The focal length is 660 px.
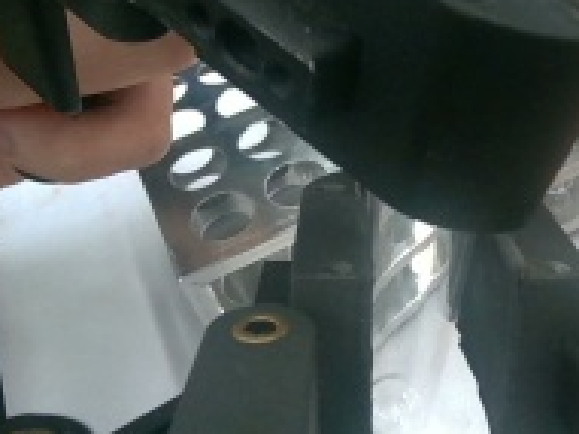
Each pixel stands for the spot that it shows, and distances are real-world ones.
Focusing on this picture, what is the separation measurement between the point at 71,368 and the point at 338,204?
0.202 metres

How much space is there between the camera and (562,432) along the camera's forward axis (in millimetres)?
79

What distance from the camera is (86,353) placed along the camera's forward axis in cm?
26.5

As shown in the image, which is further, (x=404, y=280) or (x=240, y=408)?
(x=404, y=280)

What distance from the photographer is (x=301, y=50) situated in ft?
0.200

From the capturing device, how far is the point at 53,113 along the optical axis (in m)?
0.147

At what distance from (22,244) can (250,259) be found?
173 mm

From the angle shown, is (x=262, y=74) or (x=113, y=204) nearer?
(x=262, y=74)

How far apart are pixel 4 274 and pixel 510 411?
273mm

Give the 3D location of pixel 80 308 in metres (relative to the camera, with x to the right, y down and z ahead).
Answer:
(-0.085, 0.038, 0.282)

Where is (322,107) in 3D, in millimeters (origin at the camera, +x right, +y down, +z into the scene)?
(3, -11, 64)

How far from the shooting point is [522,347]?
0.248 feet

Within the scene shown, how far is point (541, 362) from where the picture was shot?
0.076m

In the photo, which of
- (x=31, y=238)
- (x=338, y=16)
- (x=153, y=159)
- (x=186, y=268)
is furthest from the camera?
(x=31, y=238)

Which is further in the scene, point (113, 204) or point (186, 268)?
point (113, 204)

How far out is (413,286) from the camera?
9.1 centimetres

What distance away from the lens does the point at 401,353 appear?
10.1 centimetres

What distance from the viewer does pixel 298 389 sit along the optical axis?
6.2cm

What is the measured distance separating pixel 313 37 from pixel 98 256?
0.255m

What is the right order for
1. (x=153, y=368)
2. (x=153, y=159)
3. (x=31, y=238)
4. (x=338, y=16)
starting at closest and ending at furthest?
(x=338, y=16), (x=153, y=159), (x=153, y=368), (x=31, y=238)

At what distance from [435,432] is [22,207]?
0.229m

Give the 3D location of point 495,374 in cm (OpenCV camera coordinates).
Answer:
(2.6, 2.0, 8.1)

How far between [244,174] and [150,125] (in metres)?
0.052
